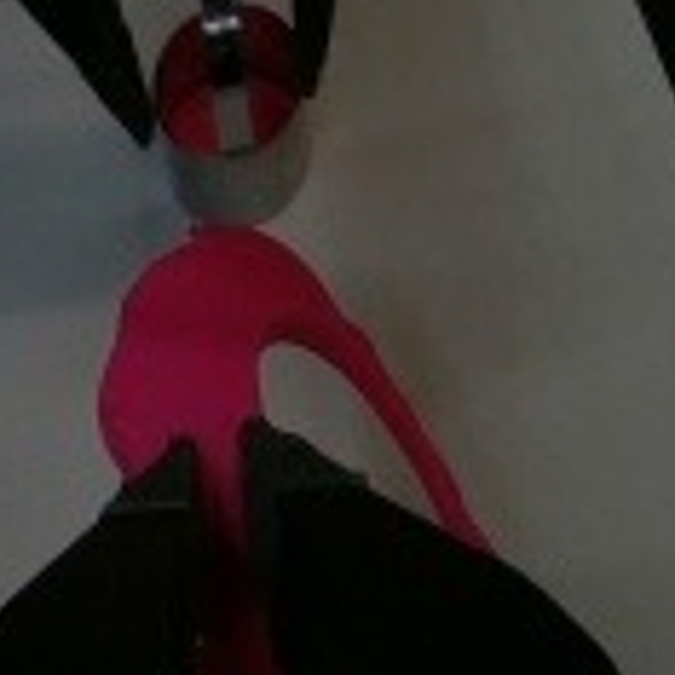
What's the depth to the white board located at (x=562, y=227) in inches? A rough figure will do. Answer in JSON.

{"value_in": 12}

Under 10 inches from the camera, the spot at pixel (x=262, y=504)? Answer in JSON.

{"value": true}

Estimate the camera's range to the spot at pixel (x=331, y=181). Measure in inches. A rough figure will do. Answer in JSON.

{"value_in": 13}

Let me know the depth of the spot at pixel (x=170, y=435). Measure in inches. A rough figure will do. Answer in JSON.

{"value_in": 5}

am i right that the spot at pixel (x=25, y=135) is further from camera than the spot at pixel (x=666, y=597)
Answer in JSON.

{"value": true}

If I'm looking through this camera, how far away is the spot at pixel (x=660, y=291) in inches? A rough figure will do. Answer in JSON.

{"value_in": 12}

Could you estimate how far the spot at pixel (x=291, y=216) is from the camera in inches? A rough figure will do. Answer in JSON.

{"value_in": 13}

